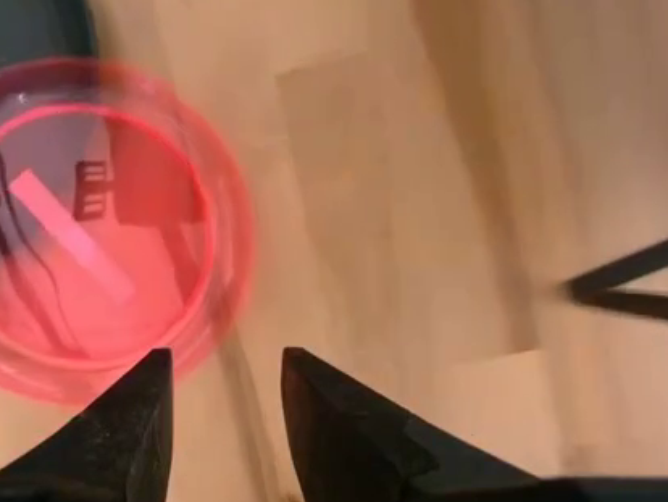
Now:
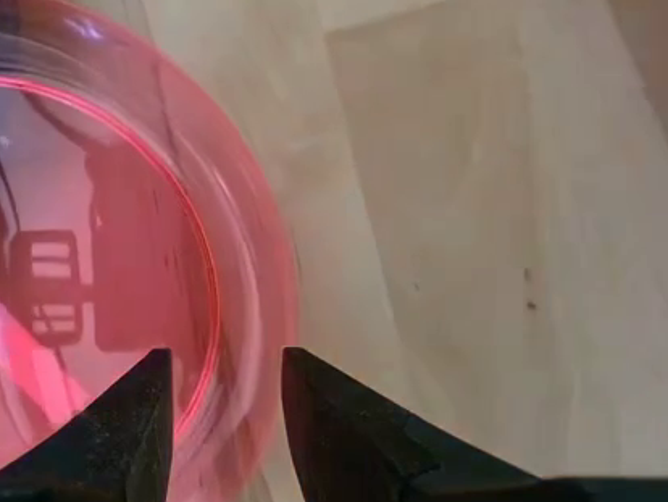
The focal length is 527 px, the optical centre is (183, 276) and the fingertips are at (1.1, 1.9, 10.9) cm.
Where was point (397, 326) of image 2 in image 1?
[314, 248]
